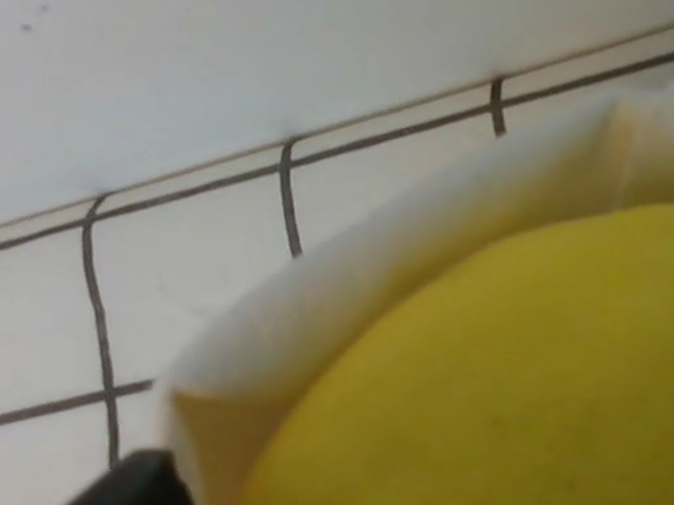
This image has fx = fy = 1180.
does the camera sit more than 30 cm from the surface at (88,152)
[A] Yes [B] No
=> [B]
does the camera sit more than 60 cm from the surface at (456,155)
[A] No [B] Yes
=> [A]
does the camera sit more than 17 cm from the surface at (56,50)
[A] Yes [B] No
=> [A]
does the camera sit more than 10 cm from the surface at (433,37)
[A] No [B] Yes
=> [B]
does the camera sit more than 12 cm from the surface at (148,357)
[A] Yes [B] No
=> [A]
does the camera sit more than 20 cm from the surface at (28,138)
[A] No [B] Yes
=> [B]
